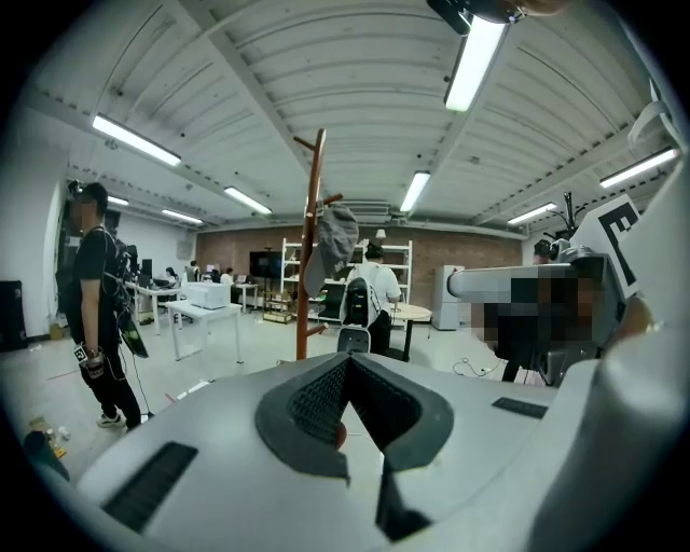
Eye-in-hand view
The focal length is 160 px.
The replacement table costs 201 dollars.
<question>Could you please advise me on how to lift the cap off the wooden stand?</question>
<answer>Lift it gently upwards off the peg.</answer>
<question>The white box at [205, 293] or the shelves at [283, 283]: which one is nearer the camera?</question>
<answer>the white box</answer>
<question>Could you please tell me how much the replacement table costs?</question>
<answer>201 dollars</answer>
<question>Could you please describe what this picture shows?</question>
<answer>It is a fisheye view past a dark gripper into a bright, white-ceilinged workspace with tables, shelves, a wooden coat stand and several people.</answer>
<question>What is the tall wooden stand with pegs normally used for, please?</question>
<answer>Hanging hats and coats</answer>
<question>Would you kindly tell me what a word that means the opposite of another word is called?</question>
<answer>An antonym</answer>
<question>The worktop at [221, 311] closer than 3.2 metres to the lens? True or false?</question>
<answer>true</answer>
